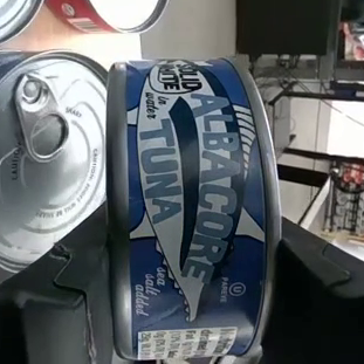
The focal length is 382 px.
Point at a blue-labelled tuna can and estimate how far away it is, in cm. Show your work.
Location: (186, 206)
Opposite edges: (108, 211), (280, 211)
Size in pixels = 280 - 108 = 172 px
Actual size ≈ 3.6 cm
Depth = focal length · actual size / size in pixels = 382 · 3.6 / 172 = 8.0 cm
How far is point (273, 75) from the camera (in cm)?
263.3
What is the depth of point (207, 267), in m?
0.078
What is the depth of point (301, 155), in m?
3.188
